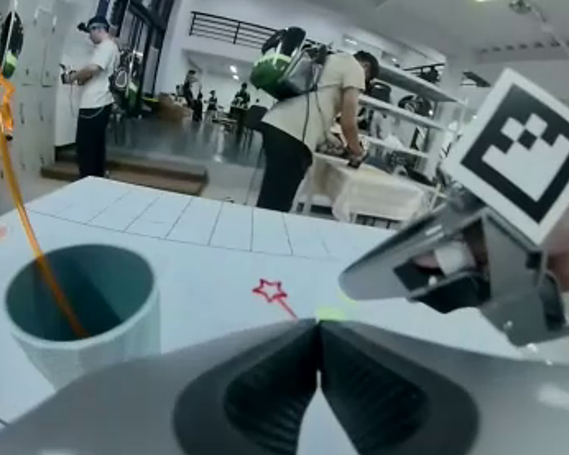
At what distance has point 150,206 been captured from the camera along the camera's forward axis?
1.550 feet

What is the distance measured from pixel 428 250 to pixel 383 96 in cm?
316.0

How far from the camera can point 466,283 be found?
137mm

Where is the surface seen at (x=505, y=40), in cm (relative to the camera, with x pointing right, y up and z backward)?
(294.4, 248.0, -198.2)

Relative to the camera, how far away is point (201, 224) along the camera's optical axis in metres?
0.453

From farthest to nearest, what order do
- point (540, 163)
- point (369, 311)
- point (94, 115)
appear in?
point (94, 115) → point (369, 311) → point (540, 163)

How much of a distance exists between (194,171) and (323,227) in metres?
2.618

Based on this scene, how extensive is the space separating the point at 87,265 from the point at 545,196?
256 mm

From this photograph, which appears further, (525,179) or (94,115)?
(94,115)

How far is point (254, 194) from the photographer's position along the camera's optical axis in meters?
3.029

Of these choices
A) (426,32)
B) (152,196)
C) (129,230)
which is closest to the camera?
(129,230)

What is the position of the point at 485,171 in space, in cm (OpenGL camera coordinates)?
(9.9, 2.6, -9.7)

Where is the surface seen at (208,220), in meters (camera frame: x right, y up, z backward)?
(-0.146, 0.011, -0.469)

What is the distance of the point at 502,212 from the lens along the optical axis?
0.308 ft

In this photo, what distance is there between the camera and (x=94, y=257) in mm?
138

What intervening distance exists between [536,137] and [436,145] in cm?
399.6

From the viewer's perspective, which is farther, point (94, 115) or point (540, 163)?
point (94, 115)

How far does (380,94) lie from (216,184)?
2.337m

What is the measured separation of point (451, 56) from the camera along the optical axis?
2.760 metres

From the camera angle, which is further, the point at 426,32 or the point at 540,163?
the point at 426,32

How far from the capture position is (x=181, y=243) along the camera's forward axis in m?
0.383

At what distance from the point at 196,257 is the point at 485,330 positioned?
44.7cm

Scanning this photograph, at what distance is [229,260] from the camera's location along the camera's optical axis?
1.219 feet
